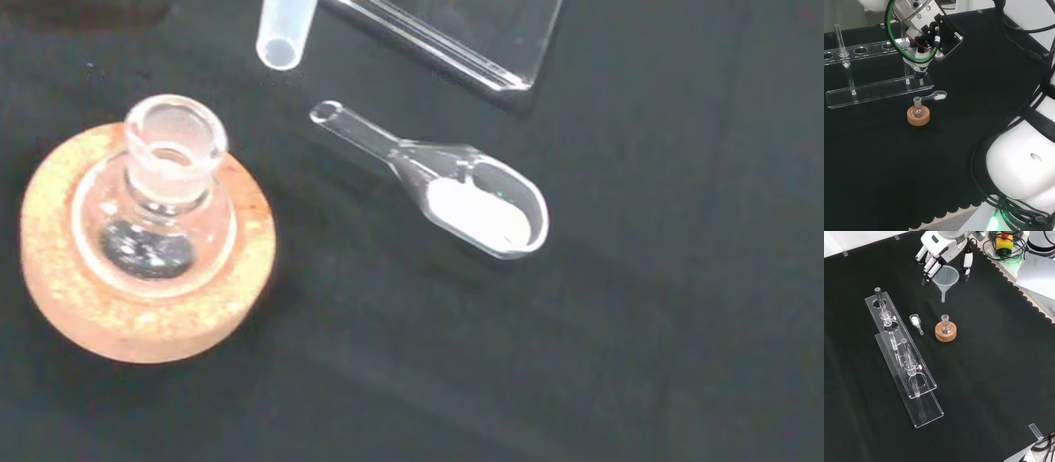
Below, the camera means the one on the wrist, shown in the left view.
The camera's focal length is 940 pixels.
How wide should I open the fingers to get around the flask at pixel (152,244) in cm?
I'd say 4.8 centimeters.
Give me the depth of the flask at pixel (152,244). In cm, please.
About 30.7 centimeters.
